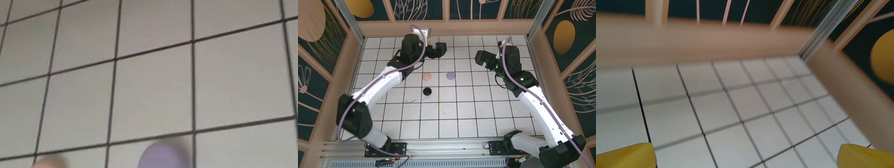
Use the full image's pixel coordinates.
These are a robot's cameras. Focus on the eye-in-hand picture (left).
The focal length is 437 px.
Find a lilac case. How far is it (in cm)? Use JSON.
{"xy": [162, 167], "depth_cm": 41.3}
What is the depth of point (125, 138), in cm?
45.3
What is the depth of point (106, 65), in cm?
51.2
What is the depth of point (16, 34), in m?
0.614
